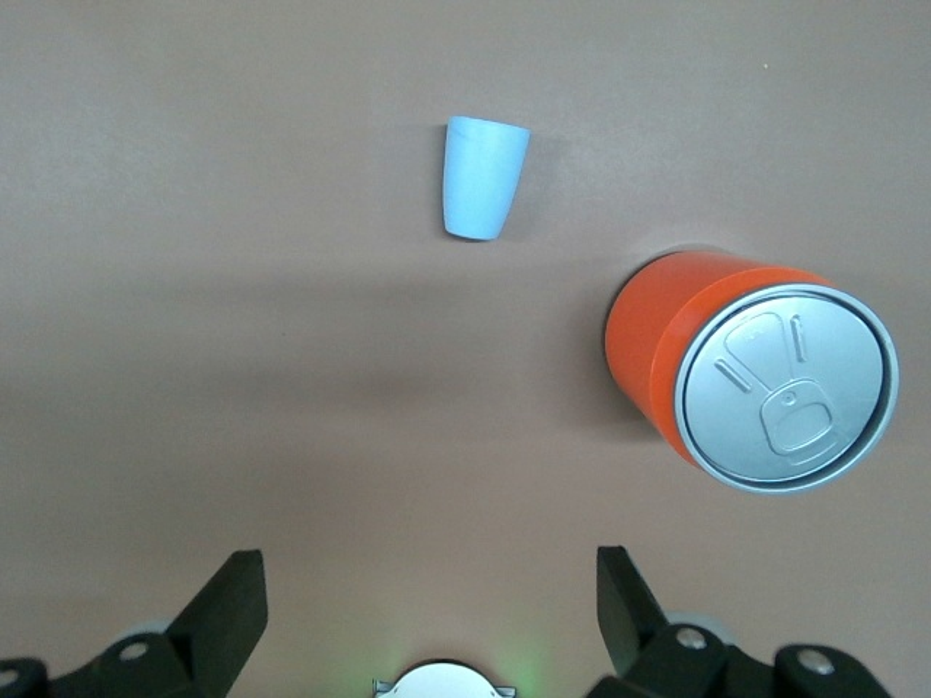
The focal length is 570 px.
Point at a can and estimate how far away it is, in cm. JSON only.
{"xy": [761, 370], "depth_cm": 41.6}
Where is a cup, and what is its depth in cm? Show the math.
Location: (486, 151)
Edge pixels: (469, 237), (490, 121)
Size in the image = sqrt((490 - 469)^2 + (237 - 121)^2) = 118 px
Real size ≈ 10.8 cm
Distance = focal length * real size / size in the image = 570 * 10.8 / 118 = 52.2 cm
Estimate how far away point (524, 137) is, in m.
0.512
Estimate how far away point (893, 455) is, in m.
0.638
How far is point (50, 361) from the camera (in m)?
0.636
